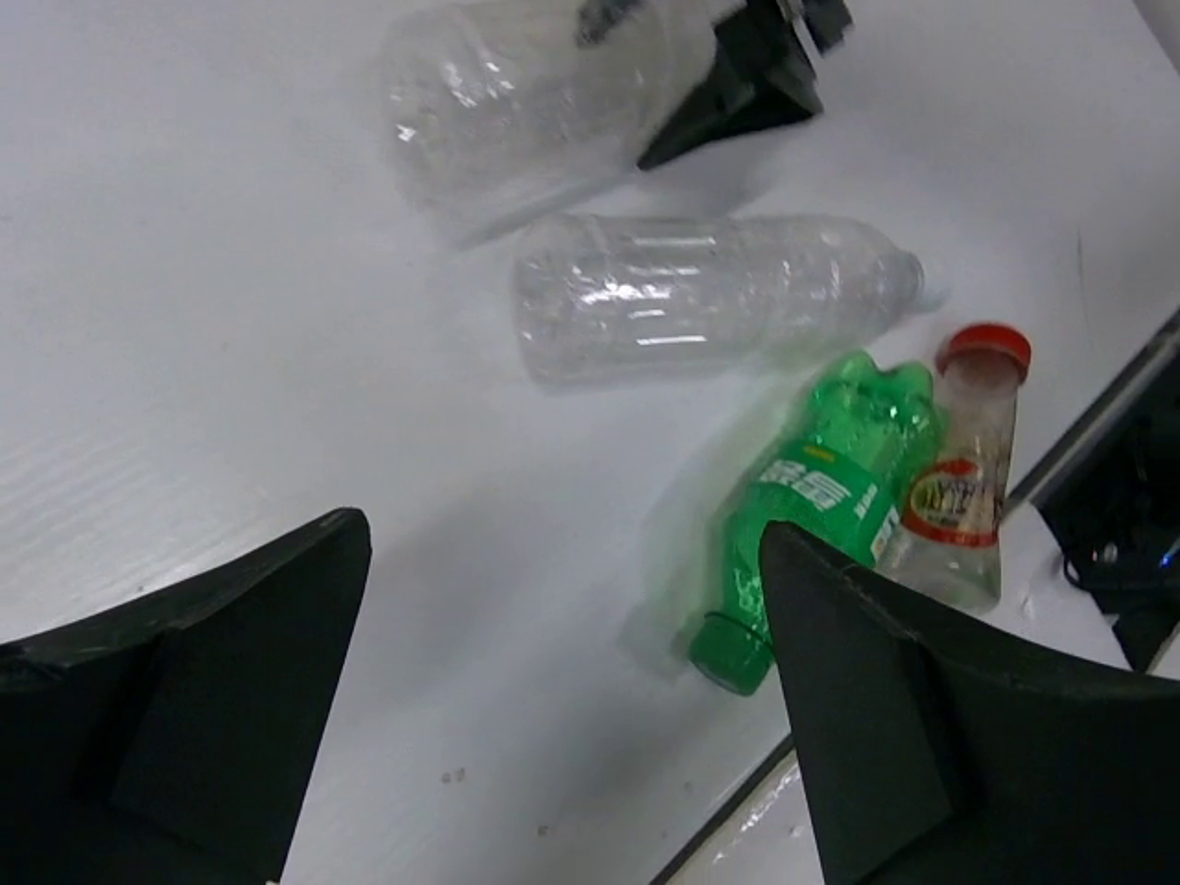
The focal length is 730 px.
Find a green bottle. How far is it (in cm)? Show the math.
Pixel: (837, 478)
Opposite edges: (754, 480), (877, 562)
Apparent size = √((877 − 754)² + (562 − 480)²) = 148 px
Physical size ≈ 5.7 cm
Depth = focal length × physical size ÷ apparent size = 730 × 5.7 ÷ 148 = 28.1 cm
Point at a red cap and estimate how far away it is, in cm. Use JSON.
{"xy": [985, 336], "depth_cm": 37.0}
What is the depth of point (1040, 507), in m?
0.391
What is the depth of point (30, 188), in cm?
25.1
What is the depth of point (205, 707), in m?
0.089
